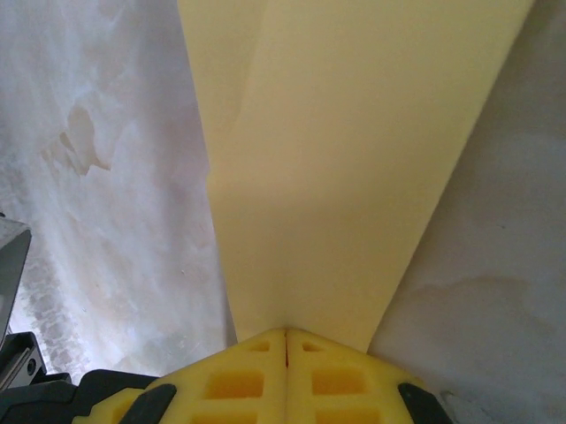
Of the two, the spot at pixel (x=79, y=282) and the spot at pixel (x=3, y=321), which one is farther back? Probably the spot at pixel (x=79, y=282).
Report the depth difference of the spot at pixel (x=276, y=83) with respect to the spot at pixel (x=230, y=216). That's about -2.3 centimetres.
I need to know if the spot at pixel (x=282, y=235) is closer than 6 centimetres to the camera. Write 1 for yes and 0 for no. 0
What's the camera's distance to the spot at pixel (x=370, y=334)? Around 7.5 centimetres.
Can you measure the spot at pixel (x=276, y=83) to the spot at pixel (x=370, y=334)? Around 5.7 centimetres, point to point.
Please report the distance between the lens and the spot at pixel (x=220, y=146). Maybe 8.8 centimetres.
